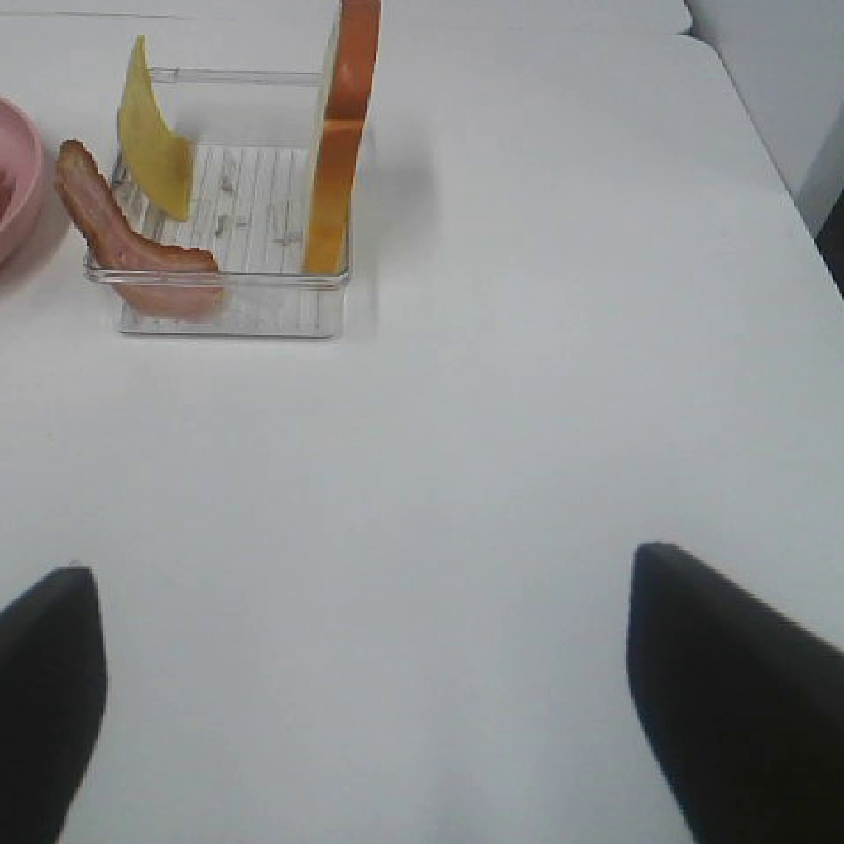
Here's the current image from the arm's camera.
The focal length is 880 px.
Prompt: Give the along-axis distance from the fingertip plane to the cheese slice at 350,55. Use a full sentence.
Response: The remaining forward travel before the fingers are even with the cheese slice at 350,55 is 34.7 centimeters.

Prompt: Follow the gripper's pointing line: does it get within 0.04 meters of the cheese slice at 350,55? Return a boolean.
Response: False

